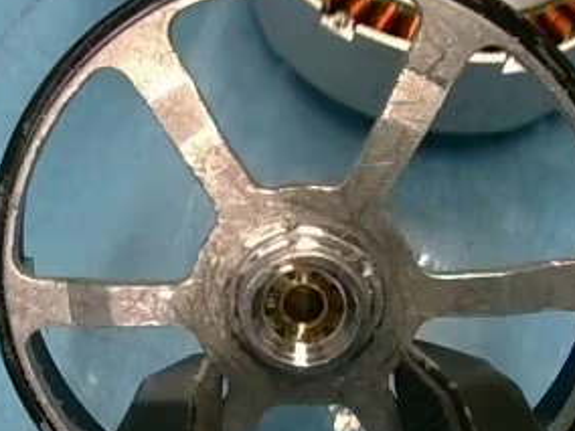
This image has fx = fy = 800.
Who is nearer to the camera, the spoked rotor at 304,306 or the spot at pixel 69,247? the spoked rotor at 304,306
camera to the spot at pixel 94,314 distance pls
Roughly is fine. about 4in
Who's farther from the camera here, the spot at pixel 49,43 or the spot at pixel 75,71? the spot at pixel 49,43
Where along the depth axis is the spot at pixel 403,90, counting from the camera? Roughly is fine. about 4in
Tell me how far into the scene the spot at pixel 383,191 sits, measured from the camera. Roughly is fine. about 4in
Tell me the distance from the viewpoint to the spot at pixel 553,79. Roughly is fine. about 4in
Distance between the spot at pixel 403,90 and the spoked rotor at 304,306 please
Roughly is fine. about 1in
